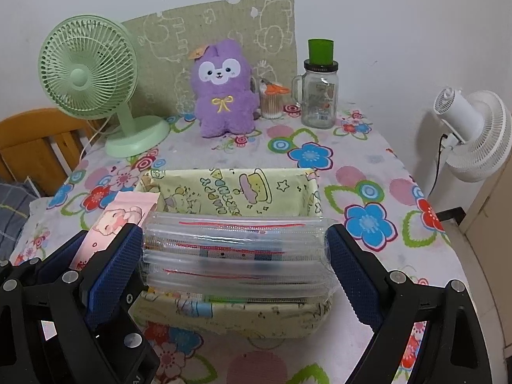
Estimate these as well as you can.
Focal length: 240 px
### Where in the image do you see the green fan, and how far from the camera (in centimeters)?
(91, 80), 35 centimetres

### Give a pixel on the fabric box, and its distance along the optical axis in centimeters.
(236, 193), 27 centimetres

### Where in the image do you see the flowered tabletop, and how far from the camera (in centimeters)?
(373, 190), 33 centimetres

